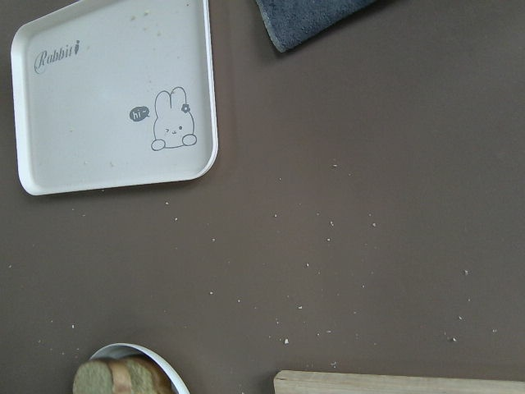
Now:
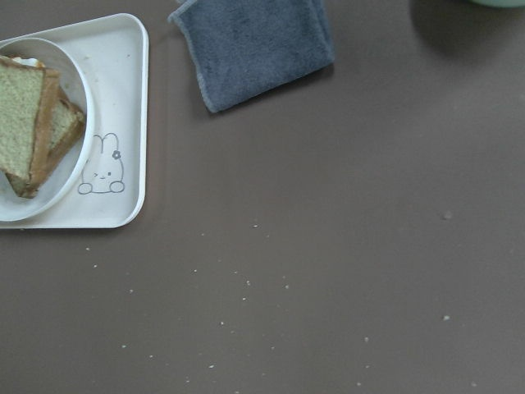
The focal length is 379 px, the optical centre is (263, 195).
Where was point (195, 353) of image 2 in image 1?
[282, 295]
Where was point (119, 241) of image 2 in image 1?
[196, 193]
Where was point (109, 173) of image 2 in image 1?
[180, 127]
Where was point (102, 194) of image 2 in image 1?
[175, 149]
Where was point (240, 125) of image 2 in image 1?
[311, 62]
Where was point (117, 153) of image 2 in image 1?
[186, 106]
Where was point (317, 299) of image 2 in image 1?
[406, 234]
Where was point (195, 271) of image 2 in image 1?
[275, 216]
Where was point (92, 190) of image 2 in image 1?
[165, 146]
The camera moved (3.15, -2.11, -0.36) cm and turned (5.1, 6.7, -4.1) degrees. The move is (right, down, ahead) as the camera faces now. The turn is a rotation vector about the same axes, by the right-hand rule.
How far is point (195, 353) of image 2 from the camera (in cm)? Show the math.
Same point in image 1: (282, 295)
Lens distortion: small
Without the rotation = (282, 295) rotated by (-5.1, -6.7, 4.1) degrees = (229, 332)
Disparity in x = 229 - 195 = 34 px
Pixels from centre = 229 - 263 = -34 px
Depth = (focal length * move right - pixels from centre * move ahead) / disparity = (379 * 3.15 - (-34) * (-0.36)) / 34 = (1193.85 - 12.24) / 34 = 1181.61 / 34 = 34.8 cm
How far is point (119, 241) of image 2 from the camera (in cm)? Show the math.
Same point in image 1: (196, 193)
Lens distortion: small
Without the rotation = (196, 193) rotated by (-5.1, -6.7, 4.1) degrees = (148, 221)
Disparity in x = 148 - 119 = 29 px
Pixels from centre = 148 - 263 = -115 px
Depth = (focal length * move right - pixels from centre * move ahead) / disparity = (379 * 3.15 - (-115) * (-0.36)) / 29 = (1193.85 - 41.4) / 29 = 1152.45 / 29 = 39.7 cm
